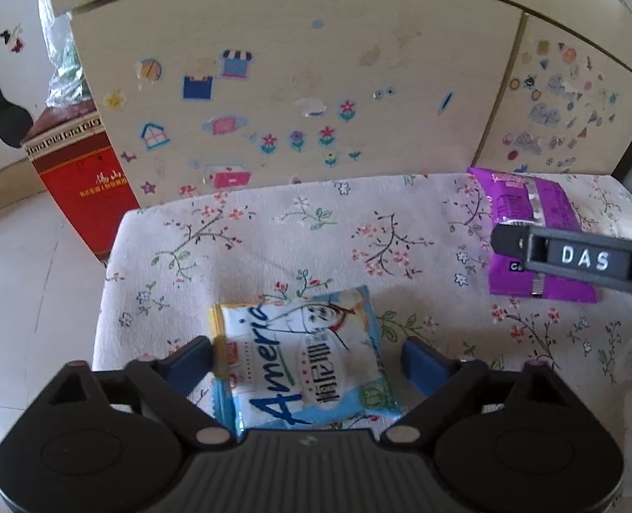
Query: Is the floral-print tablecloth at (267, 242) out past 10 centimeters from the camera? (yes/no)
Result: yes
